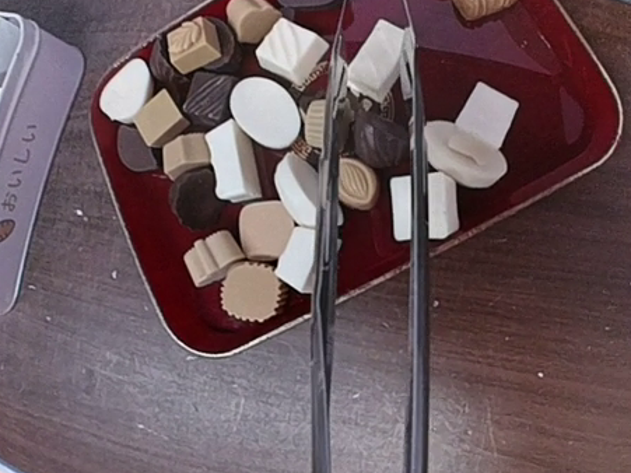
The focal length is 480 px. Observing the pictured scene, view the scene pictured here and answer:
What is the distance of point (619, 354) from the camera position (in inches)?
7.52

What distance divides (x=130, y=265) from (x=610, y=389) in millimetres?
258

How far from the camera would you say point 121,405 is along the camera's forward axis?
24.7 cm

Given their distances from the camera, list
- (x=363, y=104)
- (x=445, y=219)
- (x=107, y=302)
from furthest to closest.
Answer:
1. (x=107, y=302)
2. (x=363, y=104)
3. (x=445, y=219)

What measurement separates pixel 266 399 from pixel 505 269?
132 millimetres

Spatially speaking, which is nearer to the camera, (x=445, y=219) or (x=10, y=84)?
(x=445, y=219)

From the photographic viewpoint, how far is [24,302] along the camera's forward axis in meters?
0.266

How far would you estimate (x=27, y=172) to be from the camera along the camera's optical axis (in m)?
0.248

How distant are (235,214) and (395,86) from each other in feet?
0.321

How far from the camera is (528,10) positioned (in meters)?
0.204

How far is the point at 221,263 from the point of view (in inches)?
8.29

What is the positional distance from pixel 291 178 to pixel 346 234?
36 mm

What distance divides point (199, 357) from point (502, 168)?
17.4 centimetres

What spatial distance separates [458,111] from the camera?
0.212 m

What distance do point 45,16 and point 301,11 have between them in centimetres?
19.8

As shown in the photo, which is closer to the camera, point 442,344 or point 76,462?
point 442,344

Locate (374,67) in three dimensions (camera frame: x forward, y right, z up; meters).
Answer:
(0.206, 0.026, 0.077)

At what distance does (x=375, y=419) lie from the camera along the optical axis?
0.708 feet

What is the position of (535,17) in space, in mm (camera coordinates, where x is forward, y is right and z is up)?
(202, 107, 111)

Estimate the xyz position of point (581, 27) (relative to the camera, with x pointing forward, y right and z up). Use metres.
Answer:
(0.202, 0.135, 0.110)

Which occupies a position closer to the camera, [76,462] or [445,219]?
[445,219]

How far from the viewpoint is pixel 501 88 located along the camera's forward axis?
0.682ft

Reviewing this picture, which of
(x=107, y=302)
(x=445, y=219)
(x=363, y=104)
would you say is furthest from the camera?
(x=107, y=302)
